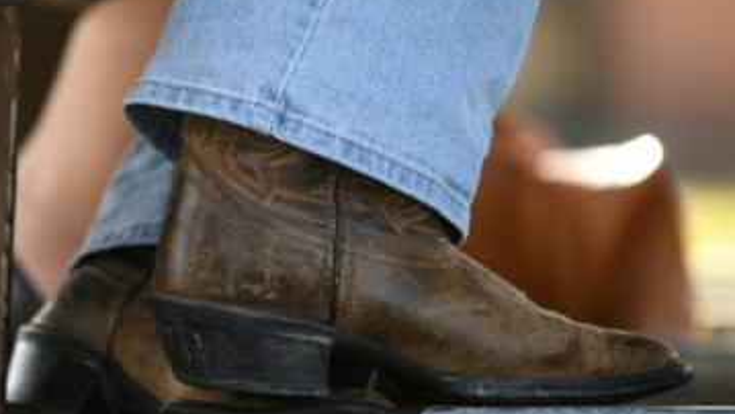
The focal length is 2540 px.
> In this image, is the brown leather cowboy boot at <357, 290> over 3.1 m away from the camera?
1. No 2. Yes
1
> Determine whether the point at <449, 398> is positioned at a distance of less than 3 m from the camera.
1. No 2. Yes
2
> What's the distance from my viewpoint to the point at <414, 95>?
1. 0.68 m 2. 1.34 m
2
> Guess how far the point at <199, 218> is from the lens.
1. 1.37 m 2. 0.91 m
1
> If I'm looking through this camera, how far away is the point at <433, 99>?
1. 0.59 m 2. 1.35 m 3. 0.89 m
2
